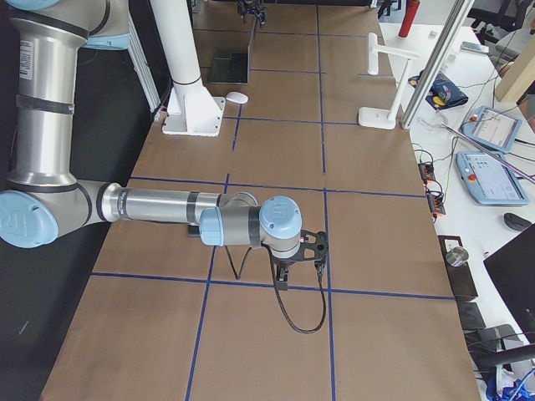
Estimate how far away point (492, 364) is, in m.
0.951
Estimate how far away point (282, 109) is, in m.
1.519
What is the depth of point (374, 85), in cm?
163.4
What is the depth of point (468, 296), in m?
1.054
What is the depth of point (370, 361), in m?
0.890
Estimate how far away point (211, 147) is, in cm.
137.1
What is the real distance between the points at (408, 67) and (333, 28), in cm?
91.9
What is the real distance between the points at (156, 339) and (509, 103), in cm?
207.2
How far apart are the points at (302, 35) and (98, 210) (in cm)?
171.4
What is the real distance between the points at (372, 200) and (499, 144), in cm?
81.1
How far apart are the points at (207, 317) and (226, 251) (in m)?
0.229
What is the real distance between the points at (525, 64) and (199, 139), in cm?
166.7
